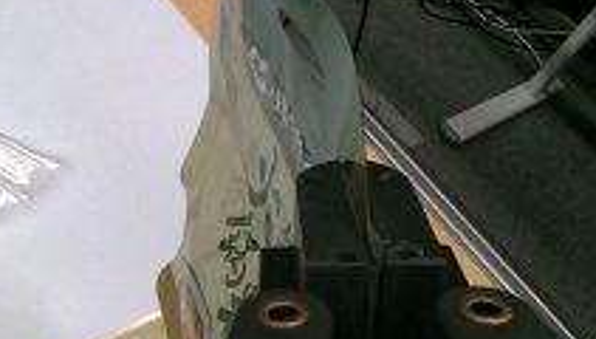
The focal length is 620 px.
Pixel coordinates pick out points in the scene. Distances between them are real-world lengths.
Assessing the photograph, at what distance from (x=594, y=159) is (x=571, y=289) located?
472 millimetres

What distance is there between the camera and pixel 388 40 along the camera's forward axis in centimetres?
171.4

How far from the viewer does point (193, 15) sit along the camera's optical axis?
0.502 metres

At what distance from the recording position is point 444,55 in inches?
69.56

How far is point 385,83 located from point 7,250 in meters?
1.360

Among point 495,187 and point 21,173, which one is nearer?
point 21,173

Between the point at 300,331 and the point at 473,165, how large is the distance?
1536 millimetres

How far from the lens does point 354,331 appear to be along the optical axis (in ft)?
0.260

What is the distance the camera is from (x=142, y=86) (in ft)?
1.408

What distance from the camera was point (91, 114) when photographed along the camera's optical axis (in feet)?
1.318

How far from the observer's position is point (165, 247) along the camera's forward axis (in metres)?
0.364

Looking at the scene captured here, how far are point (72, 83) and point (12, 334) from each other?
0.575 ft

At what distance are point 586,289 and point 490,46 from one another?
79.4cm

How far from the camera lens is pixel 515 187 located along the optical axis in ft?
5.058

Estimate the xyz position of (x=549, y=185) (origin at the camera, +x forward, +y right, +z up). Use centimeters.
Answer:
(158.9, 65.1, -4.0)

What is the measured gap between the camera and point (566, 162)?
166.7 centimetres

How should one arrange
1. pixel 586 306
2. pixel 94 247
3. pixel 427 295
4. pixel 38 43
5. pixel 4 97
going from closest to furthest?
pixel 427 295 → pixel 94 247 → pixel 4 97 → pixel 38 43 → pixel 586 306

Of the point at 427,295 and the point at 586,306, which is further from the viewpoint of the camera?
the point at 586,306

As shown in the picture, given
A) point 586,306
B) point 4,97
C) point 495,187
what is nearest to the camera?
point 4,97

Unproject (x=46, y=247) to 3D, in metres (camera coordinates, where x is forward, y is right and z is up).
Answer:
(0.340, -0.139, -0.043)

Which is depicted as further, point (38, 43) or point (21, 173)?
point (38, 43)

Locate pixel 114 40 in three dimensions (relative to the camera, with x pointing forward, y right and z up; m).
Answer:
(0.446, -0.133, 0.094)
